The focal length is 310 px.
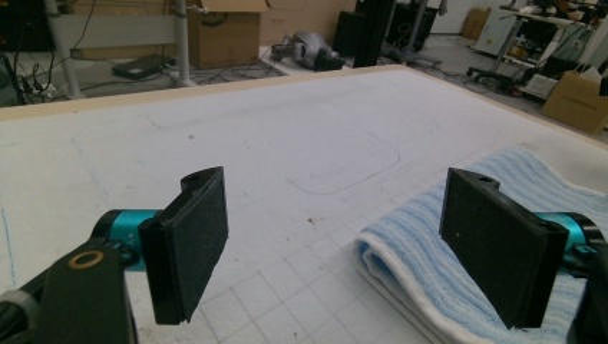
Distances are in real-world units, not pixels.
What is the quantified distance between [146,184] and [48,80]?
1.826 m

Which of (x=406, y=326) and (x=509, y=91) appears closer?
(x=406, y=326)

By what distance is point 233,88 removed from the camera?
0.433 meters

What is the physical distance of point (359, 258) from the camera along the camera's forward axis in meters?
0.211

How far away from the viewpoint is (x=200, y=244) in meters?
0.080

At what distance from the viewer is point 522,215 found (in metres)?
0.069

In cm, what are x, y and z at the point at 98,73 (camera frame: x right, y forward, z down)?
(-124.2, 187.1, -59.0)

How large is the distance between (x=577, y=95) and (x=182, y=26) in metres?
2.881

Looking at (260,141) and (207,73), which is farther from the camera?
(207,73)

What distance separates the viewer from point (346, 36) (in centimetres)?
275.3

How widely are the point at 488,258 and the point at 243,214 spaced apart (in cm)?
17.6

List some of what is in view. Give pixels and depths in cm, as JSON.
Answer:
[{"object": "towel", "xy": [418, 245], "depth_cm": 21.2}]

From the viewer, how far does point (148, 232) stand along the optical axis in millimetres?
65

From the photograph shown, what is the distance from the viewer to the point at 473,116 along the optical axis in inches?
19.91

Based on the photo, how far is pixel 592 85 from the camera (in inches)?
91.14

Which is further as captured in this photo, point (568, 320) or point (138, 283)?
point (568, 320)

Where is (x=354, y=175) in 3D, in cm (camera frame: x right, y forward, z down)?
(5.0, 29.6, 0.5)

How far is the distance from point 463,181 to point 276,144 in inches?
9.64
